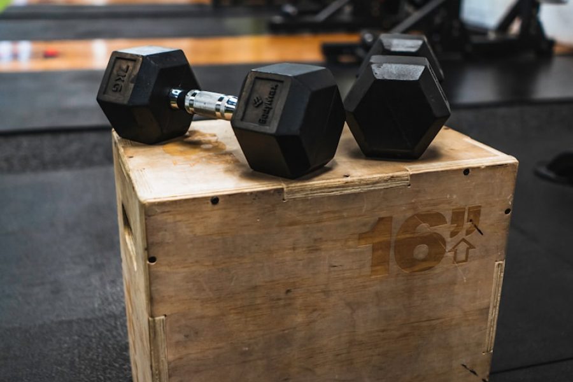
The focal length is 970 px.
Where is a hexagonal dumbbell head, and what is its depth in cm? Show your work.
Location: (288, 118)
Edge pixels: (273, 173), (305, 65)
Size in pixels = sqrt((305 - 273)^2 + (173 - 65)^2) = 113 px
Real size: about 10.8 cm
Distance = focal length * real size / size in pixels = 970 * 10.8 / 113 = 92.7 cm
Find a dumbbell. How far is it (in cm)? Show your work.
Location: (258, 117)
Edge pixels: (101, 84), (342, 128)
Size in pixels = sqrt((342 - 101)^2 + (128 - 84)^2) = 245 px
Real size: about 24.0 cm
Distance = focal length * real size / size in pixels = 970 * 24.0 / 245 = 95.0 cm
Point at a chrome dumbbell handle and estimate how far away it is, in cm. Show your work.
Location: (204, 103)
Edge pixels: (169, 97), (235, 108)
Size in pixels = sqrt((235 - 169)^2 + (108 - 97)^2) = 67 px
Real size: about 6.9 cm
Distance = focal length * real size / size in pixels = 970 * 6.9 / 67 = 99.9 cm
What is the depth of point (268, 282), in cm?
93.5
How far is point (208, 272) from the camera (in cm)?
91.1
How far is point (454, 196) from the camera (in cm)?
97.9
